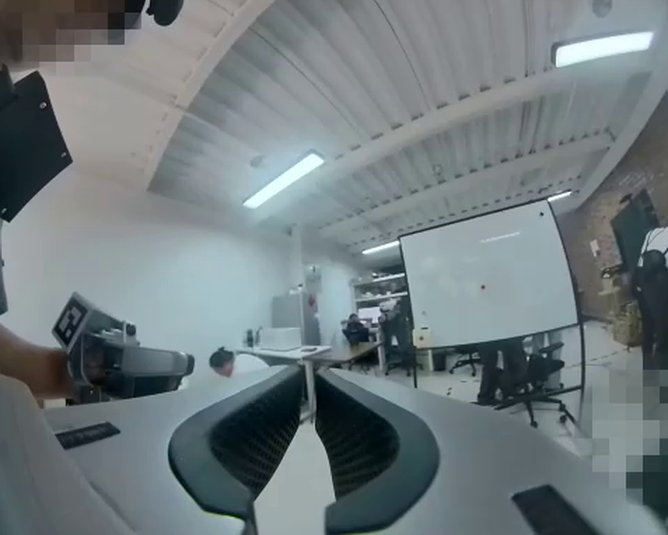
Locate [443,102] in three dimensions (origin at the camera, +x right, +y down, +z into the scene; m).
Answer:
(1.179, -1.667, 1.742)

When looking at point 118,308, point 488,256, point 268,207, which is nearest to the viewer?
point 488,256

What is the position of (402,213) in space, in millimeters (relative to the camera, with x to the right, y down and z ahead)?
(1451, -1114, 4303)

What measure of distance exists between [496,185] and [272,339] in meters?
4.650

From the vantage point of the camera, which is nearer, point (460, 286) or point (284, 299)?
point (460, 286)

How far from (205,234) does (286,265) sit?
1.684 meters

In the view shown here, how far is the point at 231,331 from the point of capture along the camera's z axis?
2.785 meters

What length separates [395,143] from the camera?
81.71 inches

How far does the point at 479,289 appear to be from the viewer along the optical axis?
1.412 m

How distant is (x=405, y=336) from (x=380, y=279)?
1.949m

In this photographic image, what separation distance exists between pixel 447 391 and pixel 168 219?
4.374 metres

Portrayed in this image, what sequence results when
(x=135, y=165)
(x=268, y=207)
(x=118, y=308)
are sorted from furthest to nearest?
1. (x=268, y=207)
2. (x=135, y=165)
3. (x=118, y=308)

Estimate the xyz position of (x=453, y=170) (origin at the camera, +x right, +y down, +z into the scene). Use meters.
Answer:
(1.887, -1.481, 2.939)

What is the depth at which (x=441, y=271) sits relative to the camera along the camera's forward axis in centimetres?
157.0

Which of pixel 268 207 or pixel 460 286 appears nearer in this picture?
pixel 460 286

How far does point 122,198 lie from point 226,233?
157.3 centimetres

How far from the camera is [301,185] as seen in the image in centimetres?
281.7

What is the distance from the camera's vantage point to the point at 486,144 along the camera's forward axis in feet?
7.773

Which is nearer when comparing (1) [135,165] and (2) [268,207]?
(1) [135,165]

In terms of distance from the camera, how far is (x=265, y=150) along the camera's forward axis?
219.3cm

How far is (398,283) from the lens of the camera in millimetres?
5279

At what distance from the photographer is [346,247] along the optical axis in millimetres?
5779

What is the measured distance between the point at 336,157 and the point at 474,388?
11.346ft
